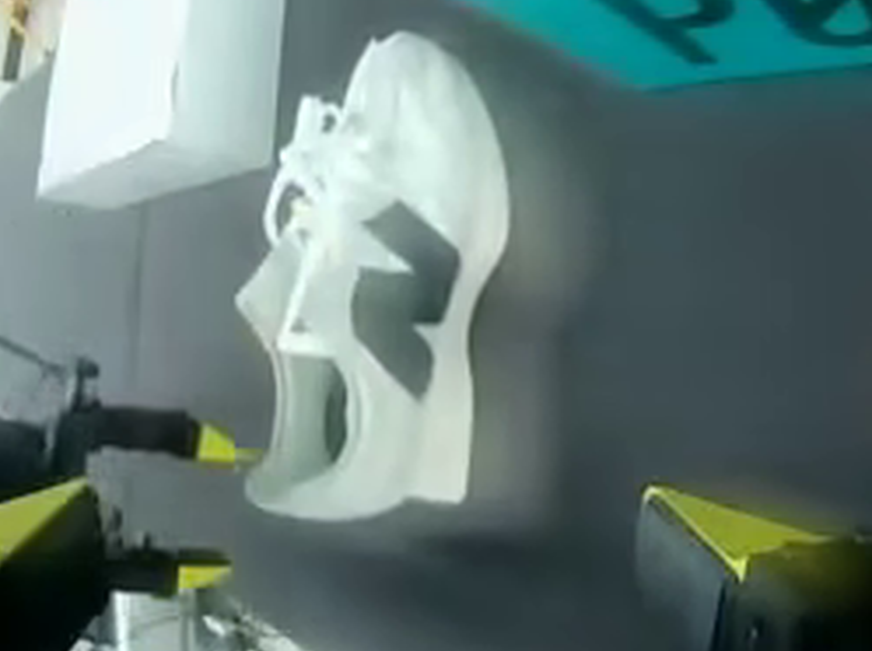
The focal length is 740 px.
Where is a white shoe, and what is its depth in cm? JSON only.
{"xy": [390, 197], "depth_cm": 40.1}
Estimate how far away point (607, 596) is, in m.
0.337
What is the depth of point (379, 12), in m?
0.526
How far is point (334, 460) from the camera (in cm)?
39.8
